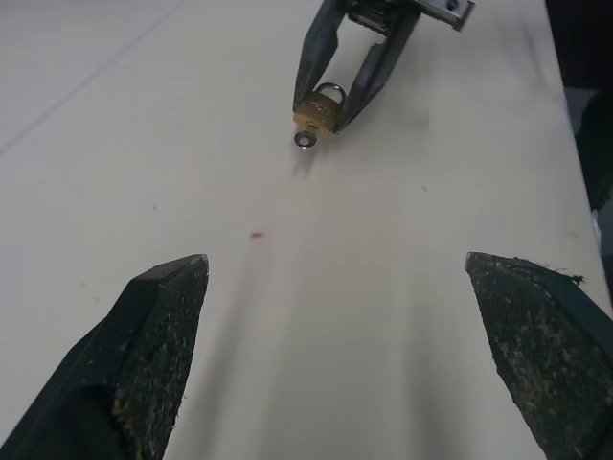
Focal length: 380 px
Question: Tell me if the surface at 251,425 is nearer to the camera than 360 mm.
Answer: Yes

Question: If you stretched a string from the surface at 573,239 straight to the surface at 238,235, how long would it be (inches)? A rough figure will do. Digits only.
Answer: 7

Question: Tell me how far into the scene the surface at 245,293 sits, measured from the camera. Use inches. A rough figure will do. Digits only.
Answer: 8

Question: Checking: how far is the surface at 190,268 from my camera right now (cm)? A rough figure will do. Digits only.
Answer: 9

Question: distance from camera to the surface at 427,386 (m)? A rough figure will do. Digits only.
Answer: 0.16

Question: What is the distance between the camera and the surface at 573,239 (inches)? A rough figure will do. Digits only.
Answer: 8

